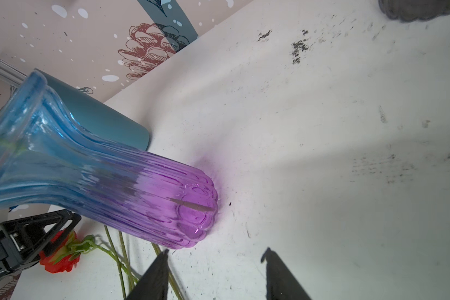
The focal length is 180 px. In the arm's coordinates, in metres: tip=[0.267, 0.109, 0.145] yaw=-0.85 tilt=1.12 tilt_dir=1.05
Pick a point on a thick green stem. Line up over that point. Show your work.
Thick green stem: at (173, 283)
Going straight down, the gripper lands at: (287, 267)
Offset right in the image ≈ -0.154 m
Offset up in the image ≈ -0.014 m
Image right, in the arm's axes = (cos(yaw), sin(yaw)) = (cos(-0.85), sin(-0.85)) = (0.660, -0.751)
Image up, in the arm's axes = (-sin(yaw), cos(yaw)) = (0.751, 0.660)
Move = offset right × image right + offset up × image up = -0.154 × (0.660, -0.751) + (-0.014) × (0.751, 0.660) = (-0.112, 0.106) m
Target = tip + move = (0.267, 0.109) + (-0.112, 0.106) = (0.155, 0.215) m
Distance to move = √((-0.112)² + 0.106²) = 0.154 m
Lined up before moving (within 0.02 m)? 0.154 ≥ 0.02, so no
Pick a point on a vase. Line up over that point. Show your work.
Vase: at (40, 160)
Going straight down, the gripper lands at: (287, 267)
Offset right in the image ≈ -0.093 m
Offset up in the image ≈ 0.054 m
Image right, in the arm's axes = (cos(yaw), sin(yaw)) = (cos(-0.85), sin(-0.85)) = (0.660, -0.751)
Image up, in the arm's axes = (-sin(yaw), cos(yaw)) = (0.751, 0.660)
Move = offset right × image right + offset up × image up = -0.093 × (0.660, -0.751) + 0.054 × (0.751, 0.660) = (-0.021, 0.105) m
Target = tip + move = (0.267, 0.109) + (-0.021, 0.105) = (0.246, 0.214) m
Distance to move = √((-0.021)² + 0.105²) = 0.107 m
Lined up before moving (within 0.02 m)? 0.107 ≥ 0.02, so no
